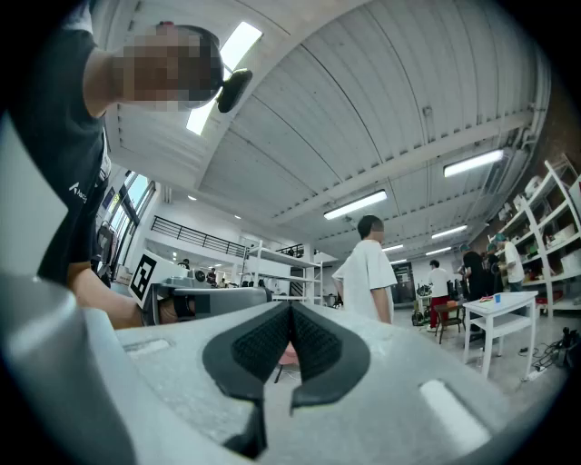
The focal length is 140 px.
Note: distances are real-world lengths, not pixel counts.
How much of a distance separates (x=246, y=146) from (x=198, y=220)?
707.7 cm

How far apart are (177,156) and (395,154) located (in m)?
3.710

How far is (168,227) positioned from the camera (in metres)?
5.986

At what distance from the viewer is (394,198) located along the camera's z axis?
2.630 metres

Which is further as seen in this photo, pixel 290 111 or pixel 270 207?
pixel 270 207

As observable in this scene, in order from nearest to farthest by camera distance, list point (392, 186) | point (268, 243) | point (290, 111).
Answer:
point (290, 111) → point (392, 186) → point (268, 243)

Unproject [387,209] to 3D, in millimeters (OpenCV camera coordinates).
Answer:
(2410, -589, 3037)

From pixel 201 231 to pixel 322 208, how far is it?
23.135 feet

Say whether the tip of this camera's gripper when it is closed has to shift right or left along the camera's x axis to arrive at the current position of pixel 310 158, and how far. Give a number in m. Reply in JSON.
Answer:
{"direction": "right", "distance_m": 0.301}

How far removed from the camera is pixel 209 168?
2163 millimetres

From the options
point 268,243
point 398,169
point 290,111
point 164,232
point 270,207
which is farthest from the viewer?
point 268,243

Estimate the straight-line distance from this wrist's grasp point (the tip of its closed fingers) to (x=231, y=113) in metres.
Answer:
1.867

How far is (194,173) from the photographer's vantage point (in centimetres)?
223.5

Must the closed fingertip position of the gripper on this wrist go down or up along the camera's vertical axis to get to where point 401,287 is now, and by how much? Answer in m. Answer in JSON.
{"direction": "down", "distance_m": 3.233}

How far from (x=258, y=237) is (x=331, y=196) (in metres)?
7.337

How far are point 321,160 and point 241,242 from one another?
758.1 cm

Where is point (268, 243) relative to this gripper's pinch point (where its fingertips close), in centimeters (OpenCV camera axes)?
(-166.8, 74.1, 931.7)

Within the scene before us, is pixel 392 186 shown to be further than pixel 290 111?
Yes

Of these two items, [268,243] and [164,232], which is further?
[268,243]

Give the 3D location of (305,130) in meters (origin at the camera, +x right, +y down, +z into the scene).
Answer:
(0.176, -1.360, 1.564)

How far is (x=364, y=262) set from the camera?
32.77 inches

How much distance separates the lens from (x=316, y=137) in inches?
65.09

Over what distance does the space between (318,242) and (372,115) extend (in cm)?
424.3

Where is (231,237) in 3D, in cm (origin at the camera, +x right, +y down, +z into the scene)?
(-383.2, 31.2, 812.4)

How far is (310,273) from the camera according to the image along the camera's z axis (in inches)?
164.91

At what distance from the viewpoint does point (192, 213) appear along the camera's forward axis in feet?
22.513

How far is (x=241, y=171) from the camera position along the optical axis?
7.392ft
